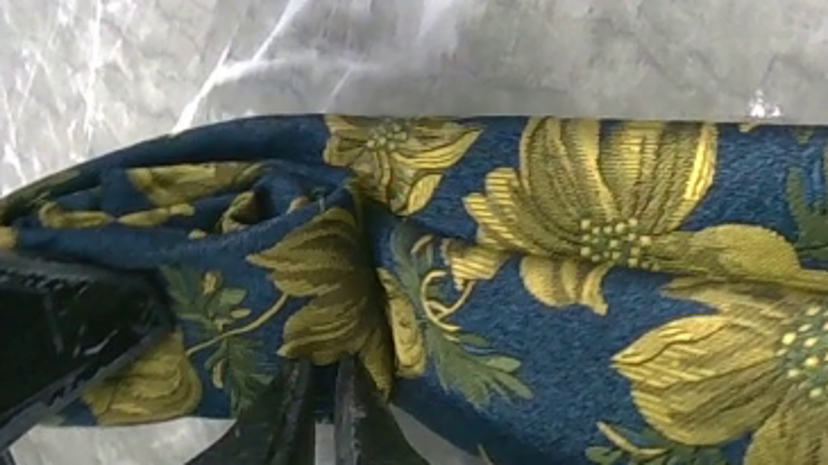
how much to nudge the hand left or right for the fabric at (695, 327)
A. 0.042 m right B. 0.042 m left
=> A
